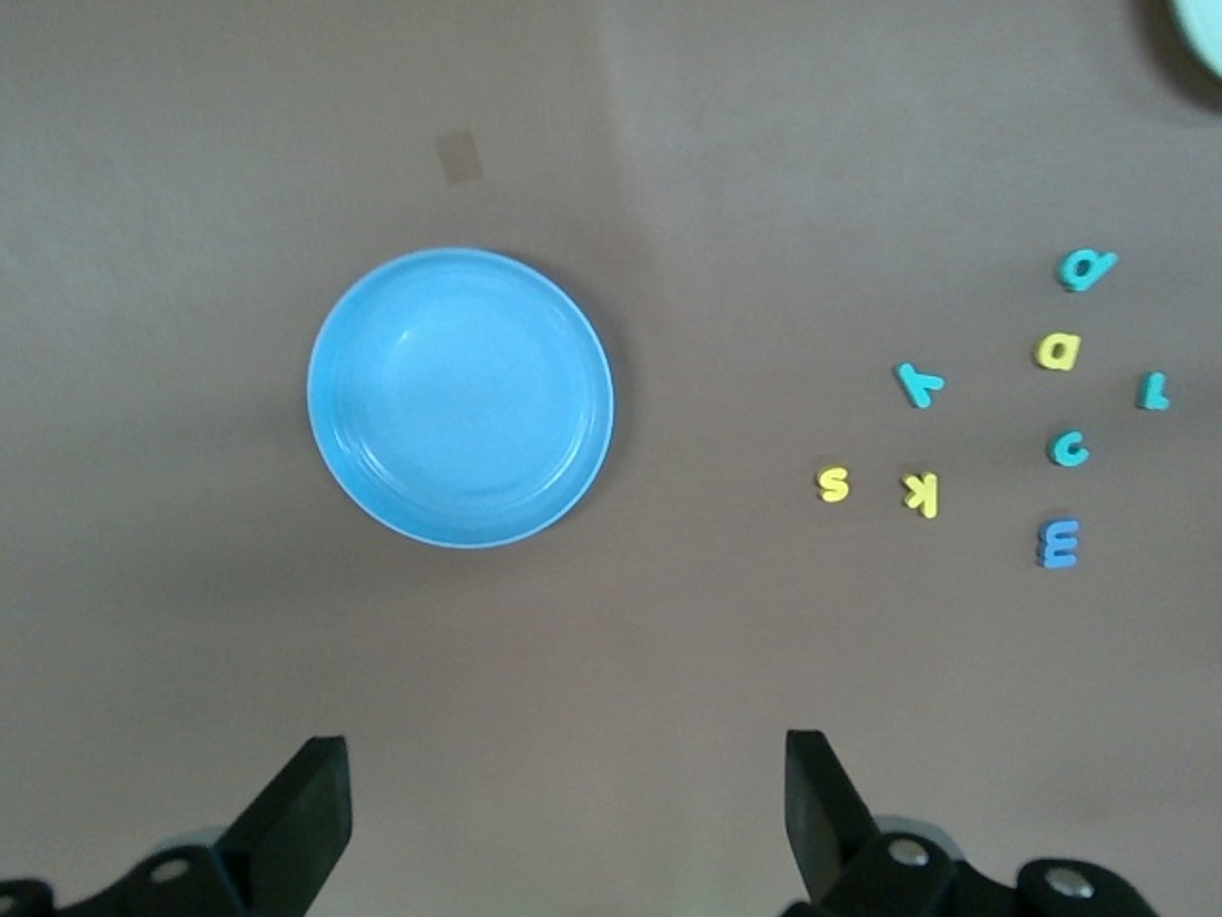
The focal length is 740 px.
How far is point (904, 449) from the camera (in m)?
0.523
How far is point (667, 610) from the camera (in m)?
0.551
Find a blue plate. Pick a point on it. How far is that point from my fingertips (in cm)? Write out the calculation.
Where the fingertips would meet: at (570, 746), depth ~ 16.4 cm
Blue plate: at (461, 396), depth ~ 49.7 cm
Ahead = object depth - fingertip depth = 49.7 - 16.4 = 33.3 cm
Right of the fingertips ~ -9.4 cm
Down from the fingertips ~ -10.9 cm
Distance = sqrt(ahead**2 + right**2 + down**2) = sqrt(33.3**2 + (-9.4)**2 + (-10.9)**2) = 36.3 cm
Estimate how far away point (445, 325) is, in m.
0.483
